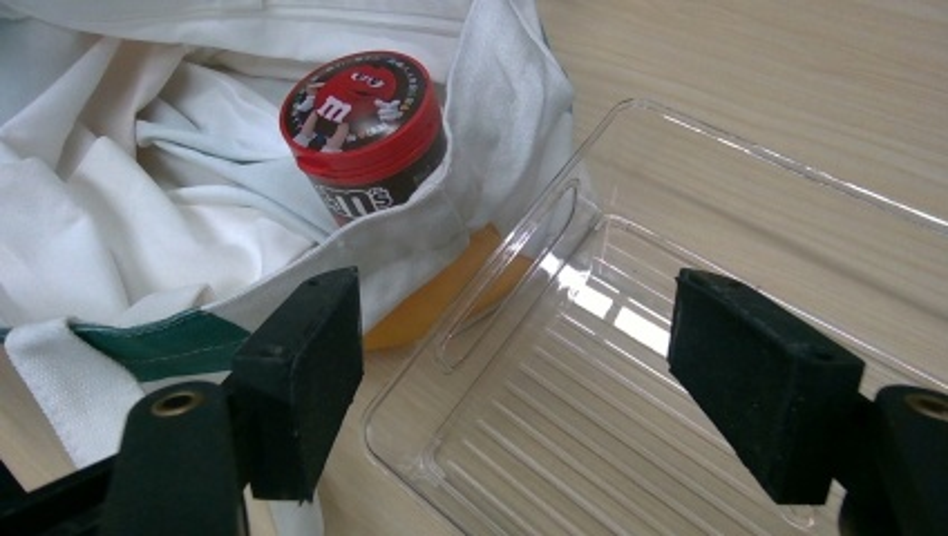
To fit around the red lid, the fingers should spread 5.8 centimeters.
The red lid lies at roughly 18.5 centimeters from the camera.
